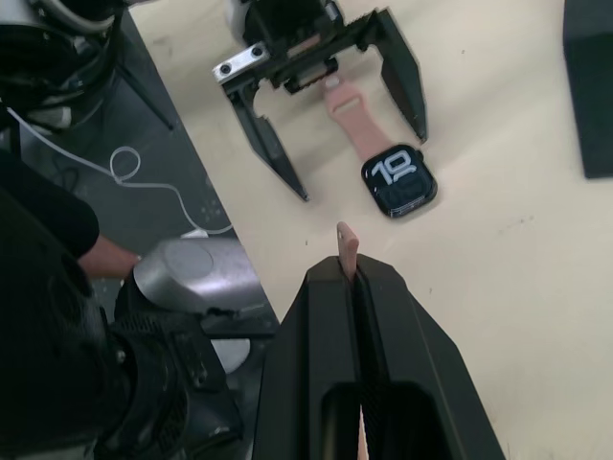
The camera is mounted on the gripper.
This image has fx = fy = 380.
> Could you estimate how much farther pixel (240, 234) is from the camera than pixel (466, 191) (centimetres)? Digits only.
3.7
> What's the distance from my viewpoint to pixel (81, 24) (centimetres)? Digits only.
24.3
> For this image, is the camera closer to pixel (187, 64) or not, when compared with pixel (409, 307)? Return a boolean.
false
> What depth would a depth sensor at the camera report for pixel (448, 360) (centimetres)? Digits only.
6.3
> What is the distance between pixel (466, 191) and pixel (448, 360), measured point to point (centimetres)? Digits only.
16.4
